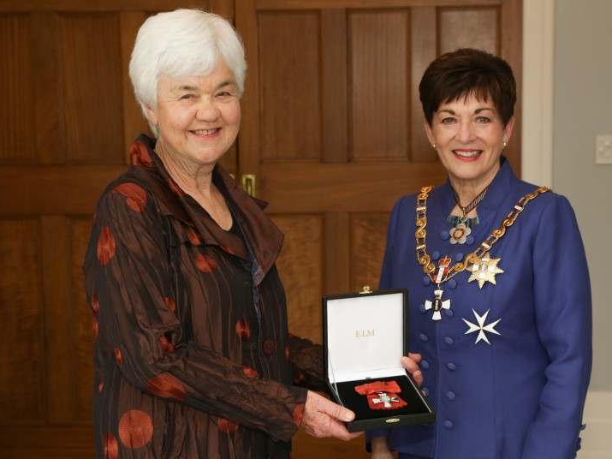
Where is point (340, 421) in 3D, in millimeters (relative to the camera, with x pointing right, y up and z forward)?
(67, -375, 1495)

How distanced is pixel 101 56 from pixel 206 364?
2.32m

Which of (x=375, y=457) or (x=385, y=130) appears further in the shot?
(x=385, y=130)

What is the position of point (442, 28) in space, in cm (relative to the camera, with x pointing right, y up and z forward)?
(59, 86, 326)

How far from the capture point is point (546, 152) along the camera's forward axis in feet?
10.6

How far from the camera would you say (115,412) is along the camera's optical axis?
145 centimetres

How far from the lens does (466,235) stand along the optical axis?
5.57 feet

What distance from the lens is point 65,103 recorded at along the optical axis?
11.2ft

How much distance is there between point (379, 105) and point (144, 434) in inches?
86.5

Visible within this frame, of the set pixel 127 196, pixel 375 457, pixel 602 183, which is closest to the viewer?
pixel 127 196

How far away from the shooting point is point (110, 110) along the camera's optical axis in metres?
3.41

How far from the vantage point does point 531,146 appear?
324cm

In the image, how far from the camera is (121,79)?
338 cm

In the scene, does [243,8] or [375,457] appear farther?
[243,8]

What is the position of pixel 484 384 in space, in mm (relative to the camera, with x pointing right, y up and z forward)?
(378, -328, 1618)

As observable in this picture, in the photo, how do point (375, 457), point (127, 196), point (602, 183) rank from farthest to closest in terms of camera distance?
point (602, 183) → point (375, 457) → point (127, 196)

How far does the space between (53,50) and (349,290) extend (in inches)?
66.0

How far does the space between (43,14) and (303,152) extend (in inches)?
50.3

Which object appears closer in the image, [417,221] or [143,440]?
[143,440]

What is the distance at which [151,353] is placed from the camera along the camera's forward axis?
138 cm

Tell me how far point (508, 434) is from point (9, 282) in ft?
8.40

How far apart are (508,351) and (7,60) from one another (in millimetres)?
2681

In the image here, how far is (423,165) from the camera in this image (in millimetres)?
3313
